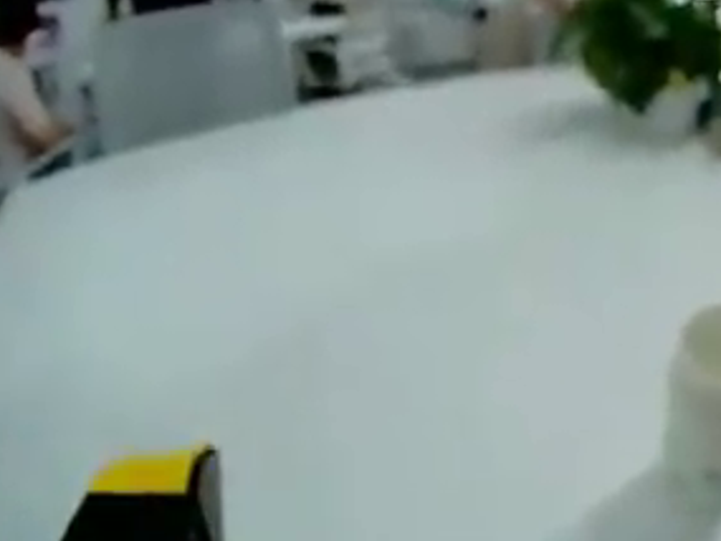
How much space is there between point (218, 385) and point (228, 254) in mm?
216

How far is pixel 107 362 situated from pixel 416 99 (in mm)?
894

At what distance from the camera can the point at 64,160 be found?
1.829m

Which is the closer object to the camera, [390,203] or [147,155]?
[390,203]

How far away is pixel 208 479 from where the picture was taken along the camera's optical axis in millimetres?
112

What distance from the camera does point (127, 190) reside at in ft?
2.678

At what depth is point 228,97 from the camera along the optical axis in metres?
1.104

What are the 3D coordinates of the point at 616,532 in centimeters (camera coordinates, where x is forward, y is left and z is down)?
(25.3, -13.2, 15.2)

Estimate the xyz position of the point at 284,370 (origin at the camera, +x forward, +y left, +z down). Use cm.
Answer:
(42.0, 6.2, 7.8)

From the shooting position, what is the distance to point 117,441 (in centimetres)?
36.6

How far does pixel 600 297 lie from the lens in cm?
44.8

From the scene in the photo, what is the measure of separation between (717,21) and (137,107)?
3.556ft

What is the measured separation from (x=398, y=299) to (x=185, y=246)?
11.39 inches

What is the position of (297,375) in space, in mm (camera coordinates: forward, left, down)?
(414, 51, 80)

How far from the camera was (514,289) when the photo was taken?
47.5 centimetres

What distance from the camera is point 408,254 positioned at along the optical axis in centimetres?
55.7

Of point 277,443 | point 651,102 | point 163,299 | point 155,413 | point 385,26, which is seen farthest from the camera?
point 385,26

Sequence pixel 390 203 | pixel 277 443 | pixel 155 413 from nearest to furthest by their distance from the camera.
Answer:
pixel 277 443, pixel 155 413, pixel 390 203

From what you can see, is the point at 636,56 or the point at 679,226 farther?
the point at 636,56

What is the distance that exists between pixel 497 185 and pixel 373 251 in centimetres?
21.8

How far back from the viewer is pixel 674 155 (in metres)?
0.736

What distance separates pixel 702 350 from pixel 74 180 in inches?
39.88

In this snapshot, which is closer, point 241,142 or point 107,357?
point 107,357
